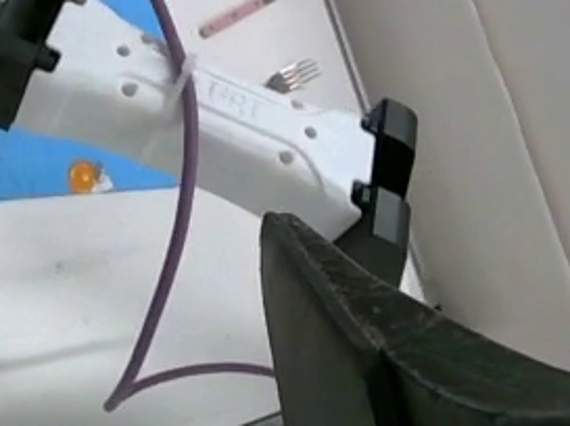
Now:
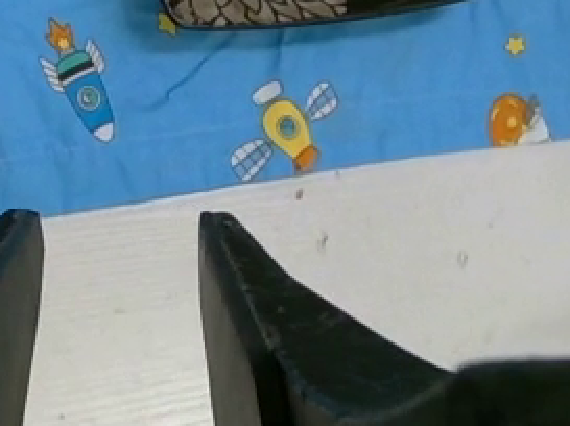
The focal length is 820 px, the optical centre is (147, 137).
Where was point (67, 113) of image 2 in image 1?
out of view
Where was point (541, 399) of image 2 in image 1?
on the gripper
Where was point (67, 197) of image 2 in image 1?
out of view
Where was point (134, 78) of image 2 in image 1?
out of view
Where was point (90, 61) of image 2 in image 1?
out of view
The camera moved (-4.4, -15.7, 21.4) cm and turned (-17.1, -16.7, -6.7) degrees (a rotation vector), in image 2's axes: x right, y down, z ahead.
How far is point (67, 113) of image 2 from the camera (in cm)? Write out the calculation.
In image 1: out of view, so can't triangulate
Depth: about 35.3 cm
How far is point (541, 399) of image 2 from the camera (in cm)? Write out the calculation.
In image 1: it moves with the camera, so can't triangulate
Depth: about 3.3 cm
